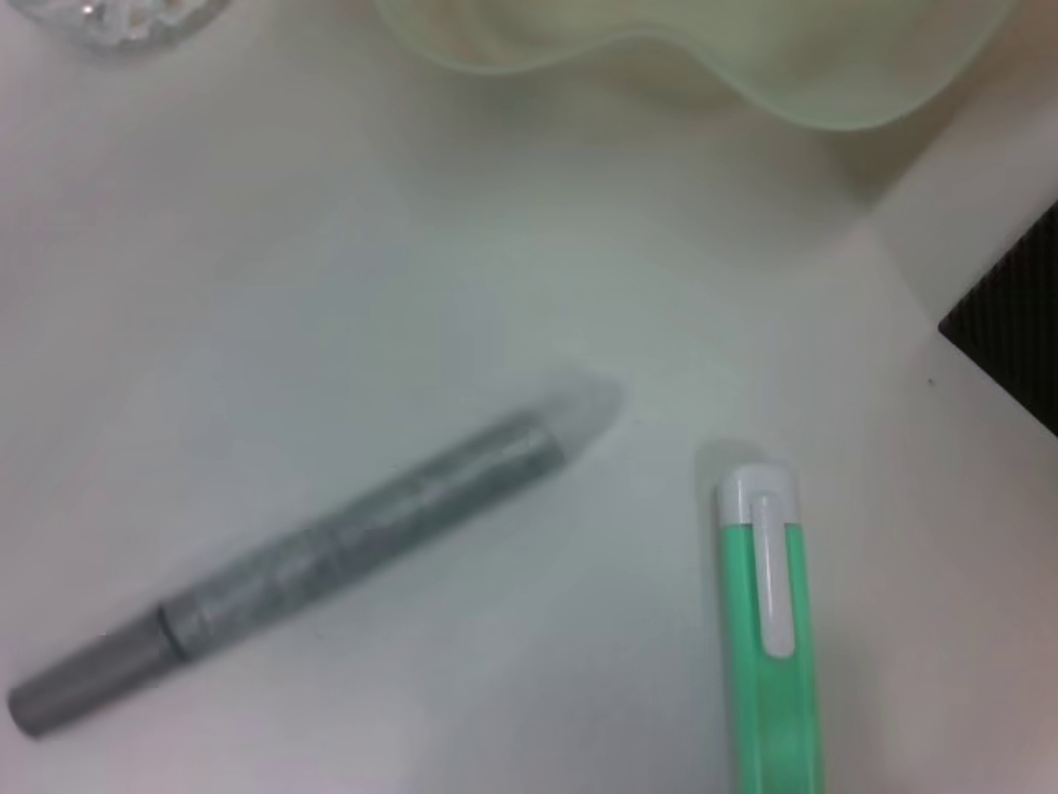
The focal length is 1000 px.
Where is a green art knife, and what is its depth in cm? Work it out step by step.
Pixel: (769, 664)
Edges: (724, 632), (811, 625)
Span in the image = sqrt((811 - 724)^2 + (632 - 625)^2) = 87 px
Physical span: about 1.7 cm
Depth = focal length * physical span / span in the image = 1000 * 1.7 / 87 = 19.5 cm
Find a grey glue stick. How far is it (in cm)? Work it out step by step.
Pixel: (331, 563)
Edges: (12, 717), (619, 400)
Span in the image = sqrt((619 - 12)^2 + (717 - 400)^2) = 685 px
Physical span: about 13.6 cm
Depth = focal length * physical span / span in the image = 1000 * 13.6 / 685 = 19.9 cm
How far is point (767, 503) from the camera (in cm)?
19.8
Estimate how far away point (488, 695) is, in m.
0.195
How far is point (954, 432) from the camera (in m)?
0.208
